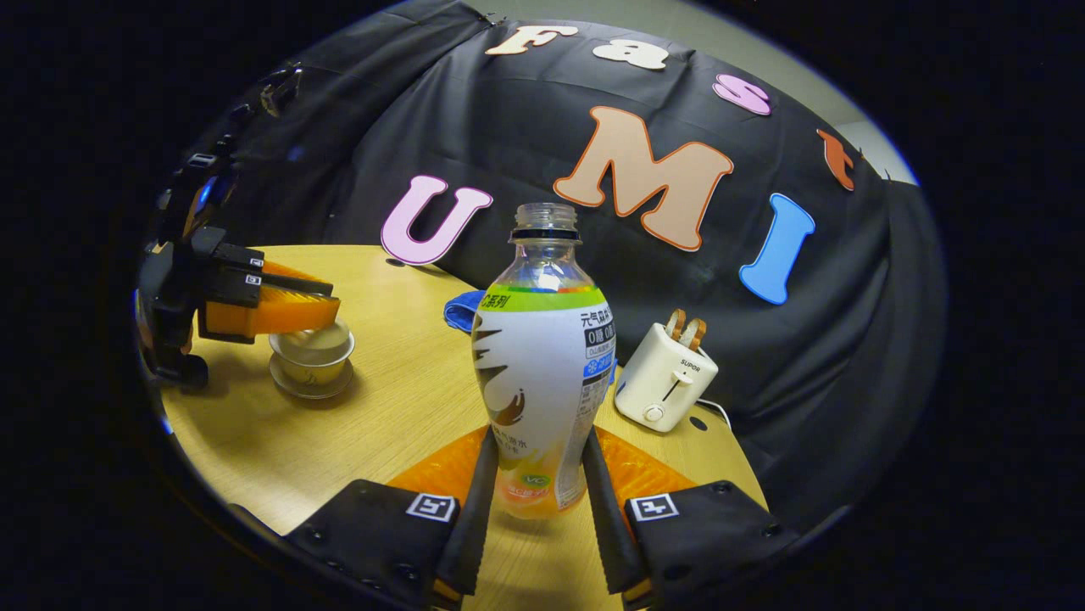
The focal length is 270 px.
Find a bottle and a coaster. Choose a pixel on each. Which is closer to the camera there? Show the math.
Bottle: pixel (544, 340), depth ≈ 9.1 cm
Coaster: pixel (329, 389), depth ≈ 21.1 cm
Depths: 9.1 < 21.1
Answer: bottle
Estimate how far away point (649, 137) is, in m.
0.49
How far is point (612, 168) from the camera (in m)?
0.54
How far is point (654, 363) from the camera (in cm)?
42.7
